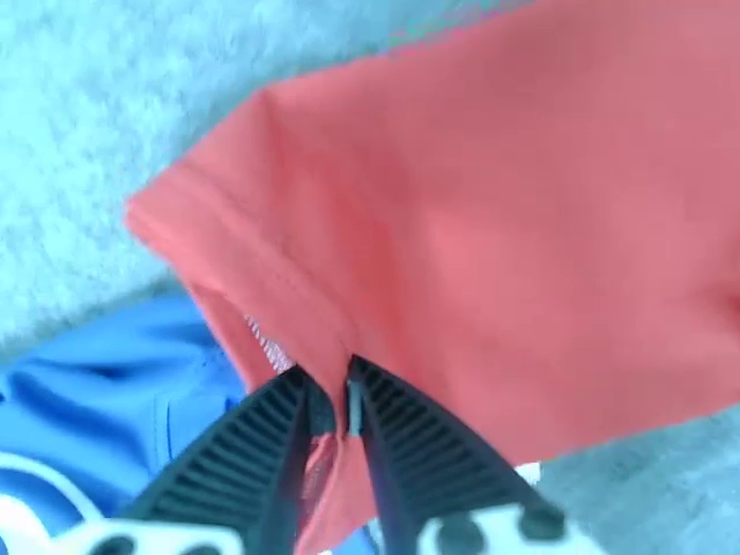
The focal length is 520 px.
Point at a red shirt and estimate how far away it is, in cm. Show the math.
Position in the image: (520, 231)
Edge pixels: (410, 49), (554, 455)
Apparent span = sqrt((554 - 410)^2 + (455 - 49)^2) = 431 px
Physical span: about 13.7 cm
Depth = focal length * physical span / apparent span = 520 * 13.7 / 431 = 16.5 cm
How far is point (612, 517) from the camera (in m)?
0.203
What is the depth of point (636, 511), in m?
0.202
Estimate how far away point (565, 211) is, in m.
0.157
